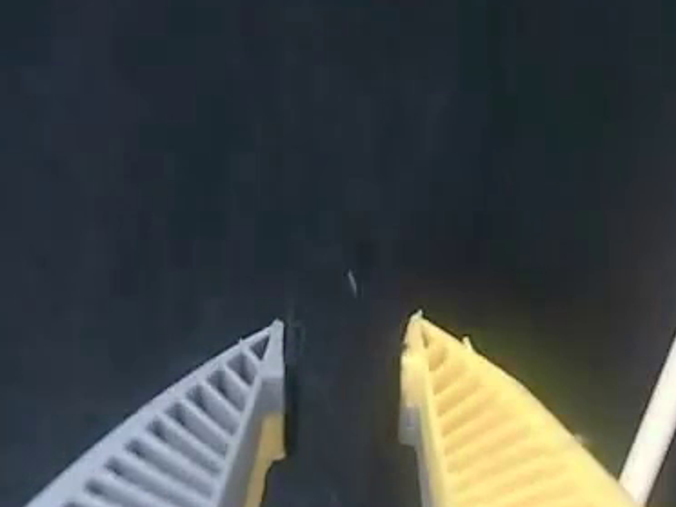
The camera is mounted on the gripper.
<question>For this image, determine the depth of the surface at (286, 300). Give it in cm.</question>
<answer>16 cm</answer>
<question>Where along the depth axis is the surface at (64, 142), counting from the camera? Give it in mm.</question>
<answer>166 mm</answer>
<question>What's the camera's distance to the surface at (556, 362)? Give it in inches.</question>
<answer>6 in</answer>
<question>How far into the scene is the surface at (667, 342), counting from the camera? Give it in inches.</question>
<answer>6 in</answer>
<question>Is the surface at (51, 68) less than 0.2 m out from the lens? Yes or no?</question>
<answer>yes</answer>
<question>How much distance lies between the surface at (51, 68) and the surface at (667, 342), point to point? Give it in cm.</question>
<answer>13 cm</answer>
